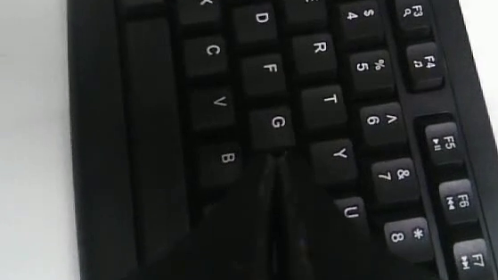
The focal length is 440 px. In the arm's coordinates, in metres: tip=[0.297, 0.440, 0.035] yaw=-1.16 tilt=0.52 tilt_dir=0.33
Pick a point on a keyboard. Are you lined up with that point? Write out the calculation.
Keyboard: pixel (254, 22)
Going straight down, the gripper lands at: (269, 200)
Offset right in the picture: about -0.007 m
Offset up in the picture: about 0.062 m
Picture right, in the arm's axes = (cos(yaw), sin(yaw)) = (cos(-1.16), sin(-1.16)) = (0.399, -0.917)
Picture up, in the arm's axes = (-sin(yaw), cos(yaw)) = (0.917, 0.399)
Move = offset right * picture right + offset up * picture up = -0.007 * (0.399, -0.917) + 0.062 * (0.917, 0.399) = (0.054, 0.031) m
Target = tip + move = (0.297, 0.440) + (0.054, 0.031) = (0.351, 0.471) m
Length of the move = sqrt(0.054^2 + 0.031^2) = 0.062 m
Lined up (within 0.02 m)? 0.062 >= 0.02, so no
